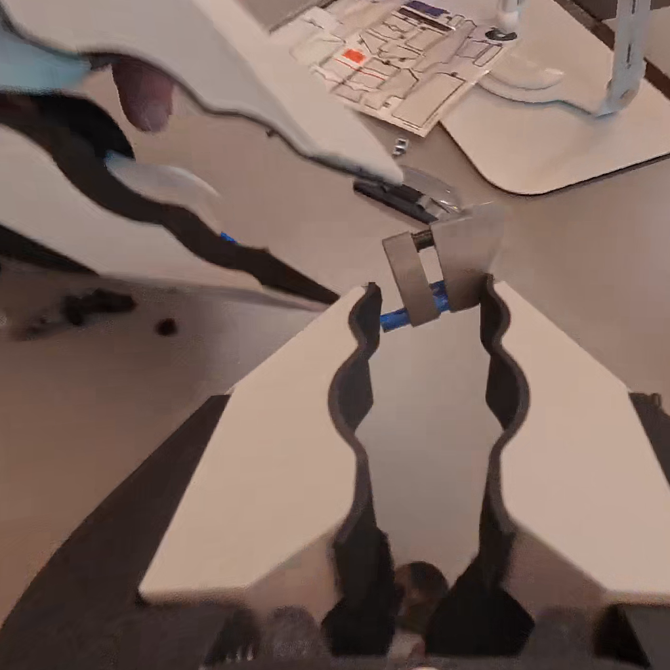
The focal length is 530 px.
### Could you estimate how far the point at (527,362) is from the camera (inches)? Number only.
4

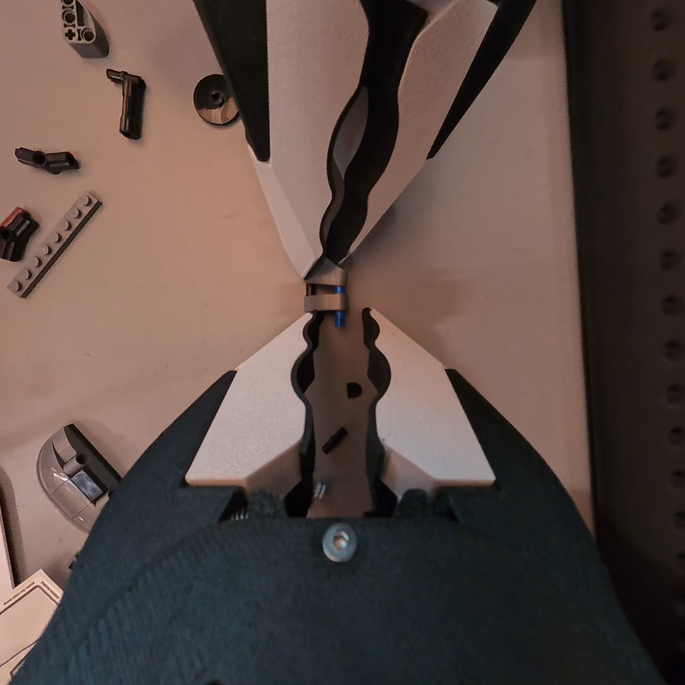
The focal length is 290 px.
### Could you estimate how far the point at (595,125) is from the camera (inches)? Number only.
6

